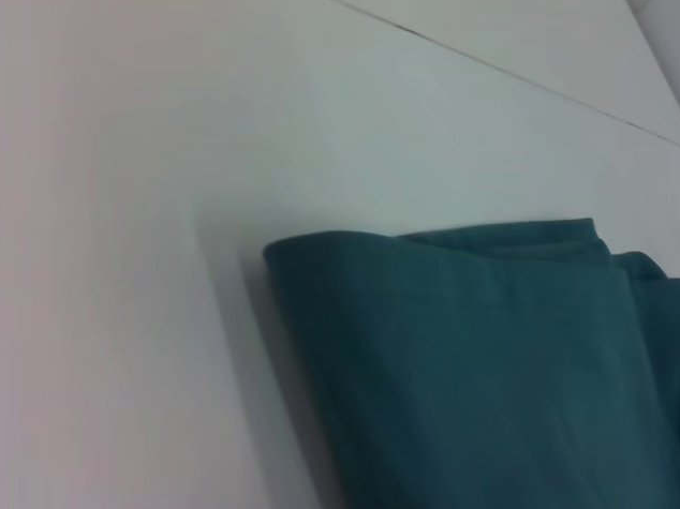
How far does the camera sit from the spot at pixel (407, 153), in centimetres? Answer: 33.3
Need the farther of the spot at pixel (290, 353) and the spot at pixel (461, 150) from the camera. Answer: spot at pixel (461, 150)
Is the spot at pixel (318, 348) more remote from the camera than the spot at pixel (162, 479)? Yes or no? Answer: Yes
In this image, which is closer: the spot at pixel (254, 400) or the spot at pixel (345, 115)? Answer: spot at pixel (254, 400)
